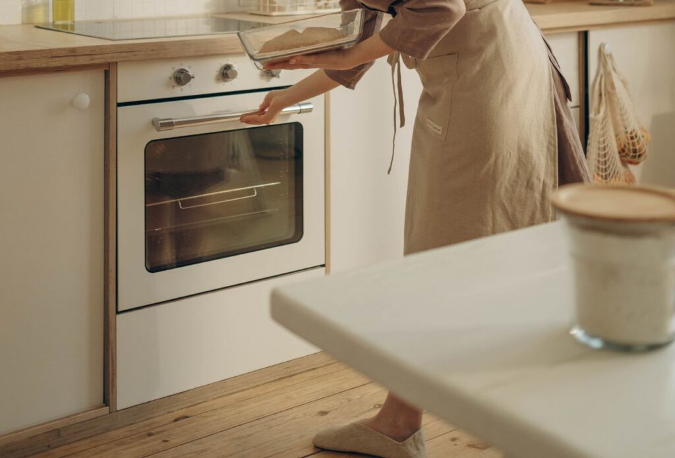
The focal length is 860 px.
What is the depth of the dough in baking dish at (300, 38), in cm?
159.6
